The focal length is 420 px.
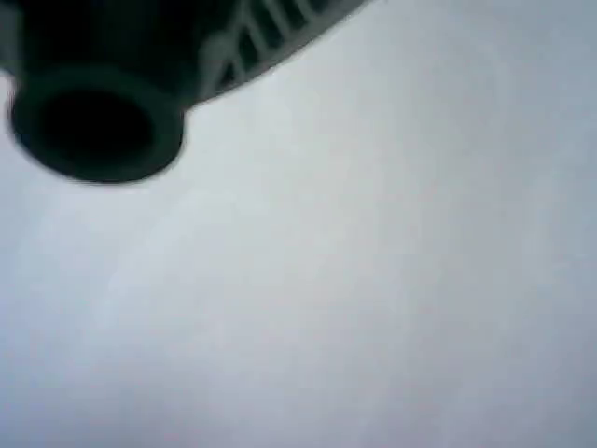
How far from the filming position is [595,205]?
0.206 metres

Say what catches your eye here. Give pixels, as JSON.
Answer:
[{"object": "black sleeve", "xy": [98, 131]}]

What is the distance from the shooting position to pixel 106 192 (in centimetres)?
20.8

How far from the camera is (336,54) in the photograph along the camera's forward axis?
0.184 metres

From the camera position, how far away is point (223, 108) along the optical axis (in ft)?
0.631
